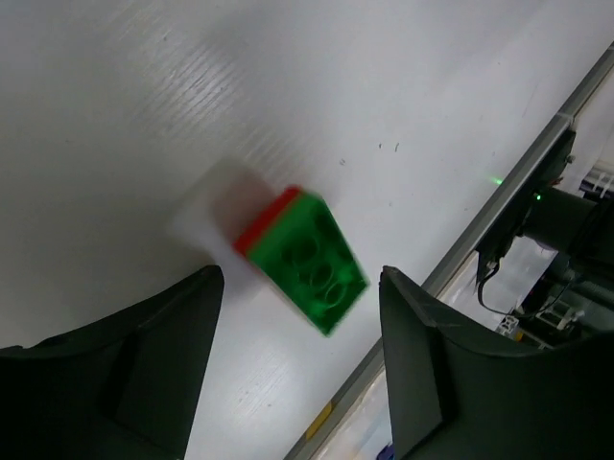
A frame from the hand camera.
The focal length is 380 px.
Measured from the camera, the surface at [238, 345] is 186 mm away.
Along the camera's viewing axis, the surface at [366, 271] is 247 mm out.
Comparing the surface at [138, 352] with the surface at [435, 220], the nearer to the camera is the surface at [138, 352].
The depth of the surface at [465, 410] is 61 mm.
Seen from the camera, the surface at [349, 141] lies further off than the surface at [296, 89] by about 35 mm.
